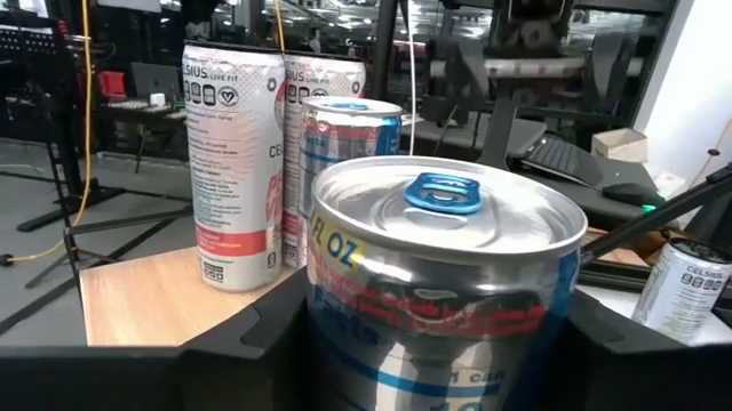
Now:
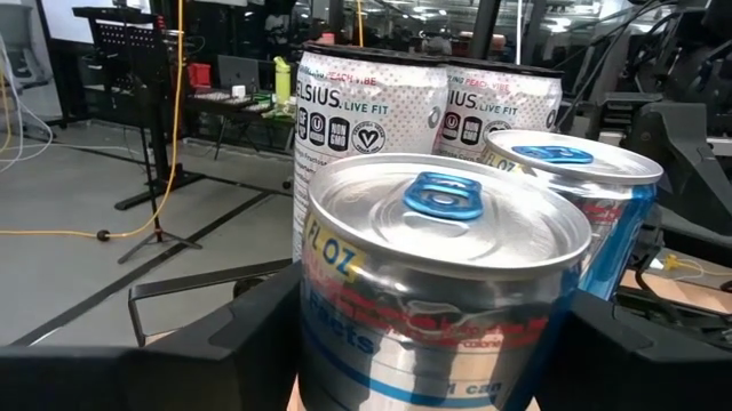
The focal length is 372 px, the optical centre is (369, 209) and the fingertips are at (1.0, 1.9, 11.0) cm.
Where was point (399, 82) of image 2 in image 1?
[245, 62]
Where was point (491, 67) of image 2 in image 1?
[310, 55]
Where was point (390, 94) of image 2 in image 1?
[238, 69]
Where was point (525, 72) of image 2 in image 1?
[330, 57]
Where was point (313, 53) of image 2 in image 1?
[192, 45]
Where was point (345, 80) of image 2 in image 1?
[209, 61]
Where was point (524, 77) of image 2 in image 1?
[331, 60]
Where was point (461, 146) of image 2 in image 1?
[299, 107]
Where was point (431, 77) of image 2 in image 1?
[269, 59]
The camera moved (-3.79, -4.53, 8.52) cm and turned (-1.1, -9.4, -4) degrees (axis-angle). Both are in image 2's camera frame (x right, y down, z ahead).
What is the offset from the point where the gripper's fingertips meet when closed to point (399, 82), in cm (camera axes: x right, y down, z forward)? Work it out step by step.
Match in image 1: (245, 62)
Lens distortion: small
With the camera's turn undone = (245, 62) rotated by (1.1, 9.4, 4) degrees = (319, 53)
Shift in x = 319 - 399 = -80 px
Pixels from centre = 319 - 369 = -50 px
Depth = (focal length * move right - pixels from centre * move ahead) / shift = (372 * (-3.79) - (-50) * 8.52) / (-80) = (-1409.88 - (-426)) / (-80) = -983.88 / (-80) = 12.3 cm
Right of the camera = (x - centre x) * depth / focal length = (399 - 369) * 12.3 / 372 = 1.0 cm
Down from the camera = (y - centre y) * depth / focal length = (82 - 209) * 12.3 / 372 = -4.2 cm
From the fingertips = (right, down, depth) - fingertips = (1.0, -4.2, 12.3) - (1.0, 1.9, 11.0) = (0.0, -6.1, 1.3) cm
If I closed now, would that point be between the fingertips? no
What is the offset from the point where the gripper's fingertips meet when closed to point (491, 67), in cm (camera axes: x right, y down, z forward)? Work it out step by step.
Match in image 1: (310, 55)
Lens distortion: small
With the camera's turn undone = (310, 55) rotated by (1.1, 9.4, 4) degrees = (382, 47)
Shift in x = 382 - 491 = -109 px
Pixels from centre = 382 - 369 = 13 px
Depth = (focal length * move right - pixels from centre * move ahead) / shift = (372 * (-3.79) - 13 * 8.52) / (-109) = (-1409.88 - 110.76) / (-109) = -1520.64 / (-109) = 14.0 cm
Right of the camera = (x - centre x) * depth / focal length = (491 - 369) * 14.0 / 372 = 4.6 cm
Down from the camera = (y - centre y) * depth / focal length = (67 - 209) * 14.0 / 372 = -5.3 cm
From the fingertips = (right, down, depth) - fingertips = (4.6, -5.3, 14.0) - (1.0, 1.9, 11.0) = (3.6, -7.2, 3.0) cm
If I closed now, would that point be between the fingertips? no
